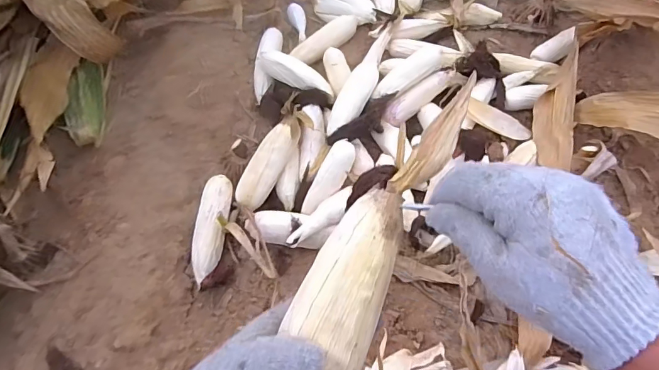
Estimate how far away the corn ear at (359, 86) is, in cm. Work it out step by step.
Opposite edges: (393, 25), (328, 136)
True span ~ 28.6 cm
Apparent span = sqrt((393 - 328)**2 + (136 - 25)**2) = 129 px
Focal length ~ 450 px
Depth = focal length * true span / apparent span = 450 * 28.6 / 129 = 99.8 cm
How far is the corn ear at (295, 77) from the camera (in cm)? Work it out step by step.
Opposite edges: (259, 57), (331, 88)
True span ~ 17.6 cm
Apparent span = sqrt((331 - 259)**2 + (88 - 57)**2) = 78 px
Depth = focal length * true span / apparent span = 450 * 17.6 / 78 = 101.5 cm
